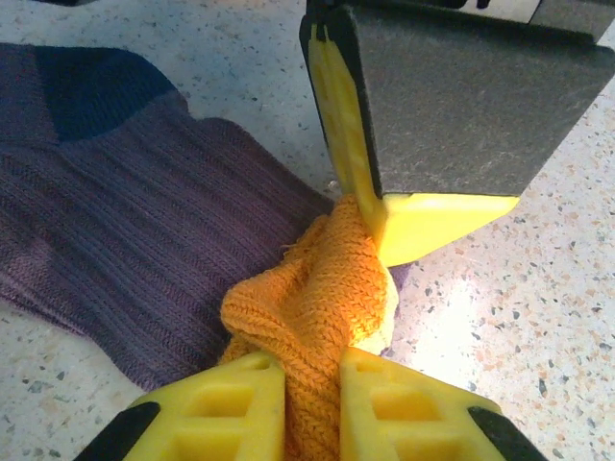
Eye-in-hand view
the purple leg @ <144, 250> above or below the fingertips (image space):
above
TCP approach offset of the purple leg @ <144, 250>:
1.5 inches
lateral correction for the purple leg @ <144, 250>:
left
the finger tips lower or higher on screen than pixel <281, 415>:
higher
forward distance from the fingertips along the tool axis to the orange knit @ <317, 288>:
0.3 inches
